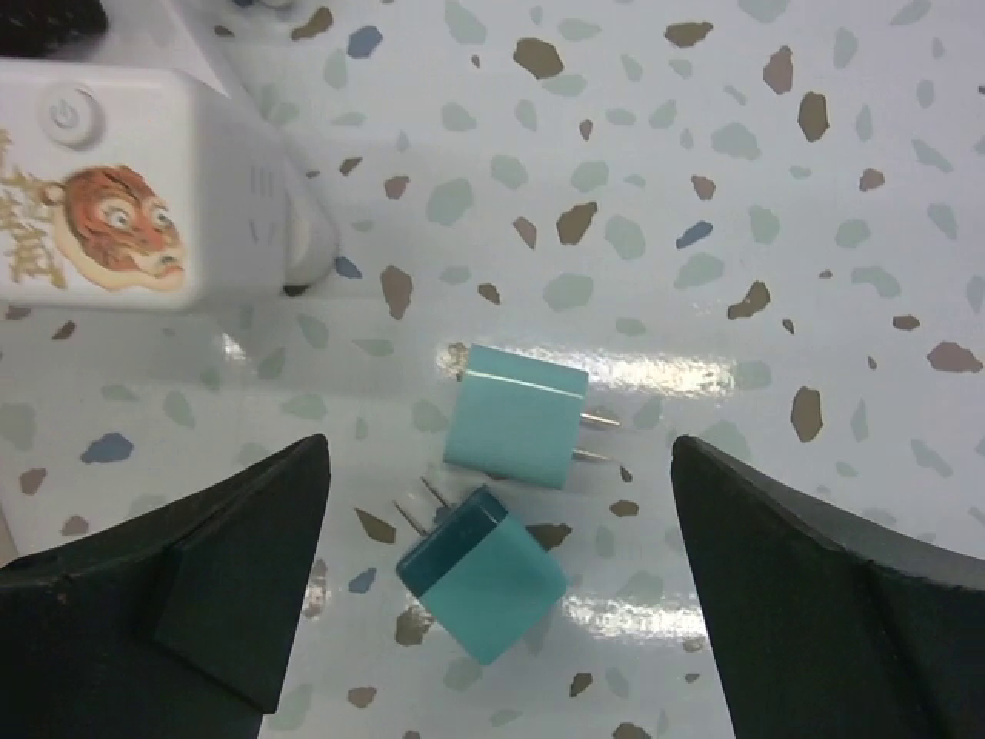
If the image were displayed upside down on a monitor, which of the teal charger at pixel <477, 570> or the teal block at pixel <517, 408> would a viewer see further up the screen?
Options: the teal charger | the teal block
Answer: the teal charger
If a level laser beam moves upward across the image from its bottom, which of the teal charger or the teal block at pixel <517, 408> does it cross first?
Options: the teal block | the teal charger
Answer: the teal charger
